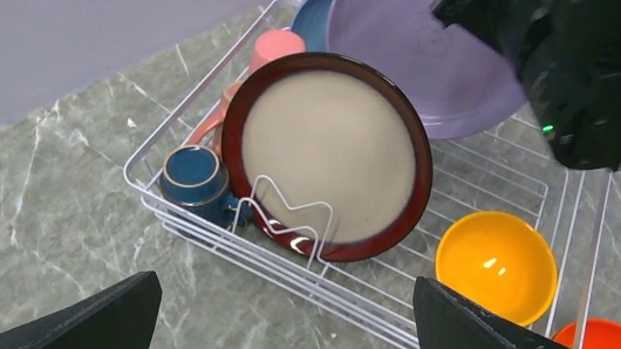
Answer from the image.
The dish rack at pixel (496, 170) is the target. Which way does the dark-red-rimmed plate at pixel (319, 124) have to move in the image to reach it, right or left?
right
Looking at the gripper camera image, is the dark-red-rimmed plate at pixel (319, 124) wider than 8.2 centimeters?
yes
